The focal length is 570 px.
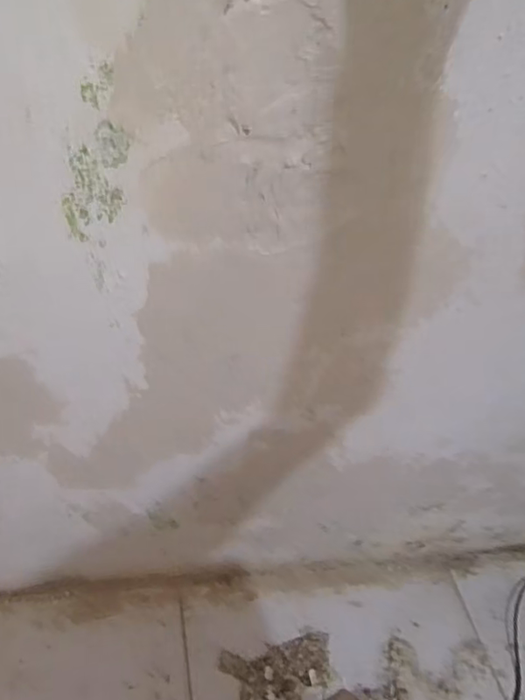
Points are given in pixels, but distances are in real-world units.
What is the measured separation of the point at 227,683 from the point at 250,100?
680mm

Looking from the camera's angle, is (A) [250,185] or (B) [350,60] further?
(A) [250,185]

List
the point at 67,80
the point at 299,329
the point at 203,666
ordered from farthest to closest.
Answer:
the point at 203,666
the point at 299,329
the point at 67,80

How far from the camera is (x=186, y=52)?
1.007ft

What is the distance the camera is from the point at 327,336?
493 millimetres

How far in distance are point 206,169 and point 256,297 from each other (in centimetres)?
12.0

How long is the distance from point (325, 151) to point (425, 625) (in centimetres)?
69.3

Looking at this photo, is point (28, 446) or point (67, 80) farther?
point (28, 446)

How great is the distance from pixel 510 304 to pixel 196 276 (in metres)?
0.271

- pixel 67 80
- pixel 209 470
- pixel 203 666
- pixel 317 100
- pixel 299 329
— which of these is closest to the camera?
pixel 67 80

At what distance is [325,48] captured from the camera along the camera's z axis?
0.321 metres

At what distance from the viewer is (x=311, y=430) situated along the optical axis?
58.9cm

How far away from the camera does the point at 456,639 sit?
2.668 feet

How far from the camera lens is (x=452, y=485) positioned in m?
0.735

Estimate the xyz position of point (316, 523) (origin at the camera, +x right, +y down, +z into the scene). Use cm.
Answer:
(6.6, 22.0, 73.7)

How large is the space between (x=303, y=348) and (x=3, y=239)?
10.08 inches

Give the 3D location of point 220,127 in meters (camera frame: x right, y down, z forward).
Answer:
(-0.026, -0.133, 0.340)

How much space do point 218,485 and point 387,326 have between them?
0.267 metres

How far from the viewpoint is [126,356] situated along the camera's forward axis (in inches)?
18.29

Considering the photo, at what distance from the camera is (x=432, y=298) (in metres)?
0.481

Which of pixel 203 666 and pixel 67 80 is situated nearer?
pixel 67 80

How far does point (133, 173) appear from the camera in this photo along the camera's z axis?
34.9 centimetres

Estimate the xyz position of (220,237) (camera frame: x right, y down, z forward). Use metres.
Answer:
(-0.029, -0.078, 0.395)
